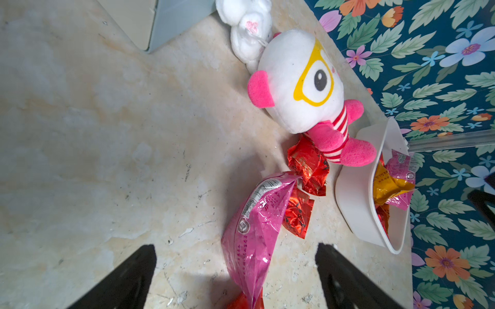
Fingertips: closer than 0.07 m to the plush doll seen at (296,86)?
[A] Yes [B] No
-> B
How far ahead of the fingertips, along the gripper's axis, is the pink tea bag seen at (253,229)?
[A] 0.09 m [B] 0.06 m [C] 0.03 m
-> B
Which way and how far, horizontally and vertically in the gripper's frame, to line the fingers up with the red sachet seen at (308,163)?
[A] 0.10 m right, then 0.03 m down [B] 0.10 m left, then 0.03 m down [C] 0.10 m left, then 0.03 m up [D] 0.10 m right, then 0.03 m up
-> A
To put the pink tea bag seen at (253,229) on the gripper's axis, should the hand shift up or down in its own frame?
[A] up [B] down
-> B
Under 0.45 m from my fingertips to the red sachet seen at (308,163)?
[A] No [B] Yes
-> B
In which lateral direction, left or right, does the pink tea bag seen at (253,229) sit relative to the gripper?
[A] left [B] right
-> B
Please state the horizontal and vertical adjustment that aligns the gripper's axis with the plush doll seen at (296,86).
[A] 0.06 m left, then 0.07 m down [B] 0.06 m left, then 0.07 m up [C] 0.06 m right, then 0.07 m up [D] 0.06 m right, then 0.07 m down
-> C
